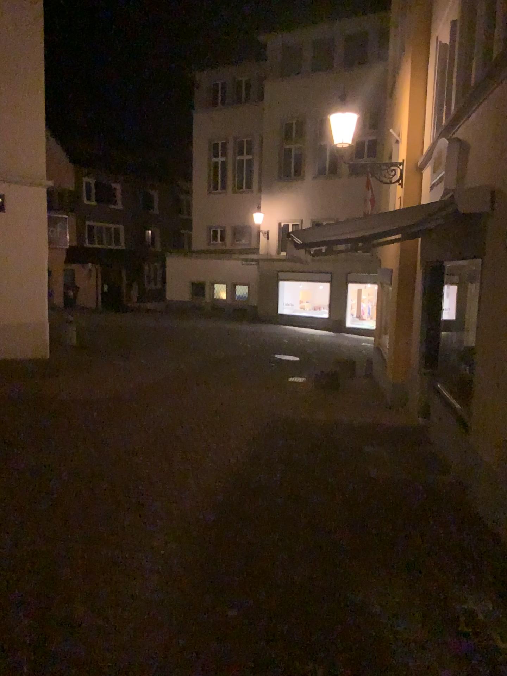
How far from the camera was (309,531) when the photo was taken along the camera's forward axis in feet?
13.0

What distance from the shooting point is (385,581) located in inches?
128

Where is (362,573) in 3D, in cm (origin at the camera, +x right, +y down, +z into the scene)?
(65, 144, 335)

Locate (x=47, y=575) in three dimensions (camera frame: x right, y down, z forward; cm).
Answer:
(-113, 135, 312)

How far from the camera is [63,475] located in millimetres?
4621

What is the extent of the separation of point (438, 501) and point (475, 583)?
1.31m

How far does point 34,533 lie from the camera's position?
3.60 m

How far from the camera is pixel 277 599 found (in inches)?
120

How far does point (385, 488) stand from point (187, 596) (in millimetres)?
2311

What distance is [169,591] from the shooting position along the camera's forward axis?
3.09 m

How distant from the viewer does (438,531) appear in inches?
157

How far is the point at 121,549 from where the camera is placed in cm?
351

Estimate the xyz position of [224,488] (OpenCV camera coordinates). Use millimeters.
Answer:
(-237, 1335, 4773)

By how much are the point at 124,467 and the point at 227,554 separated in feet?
5.55

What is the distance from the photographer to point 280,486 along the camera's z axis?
16.0 ft
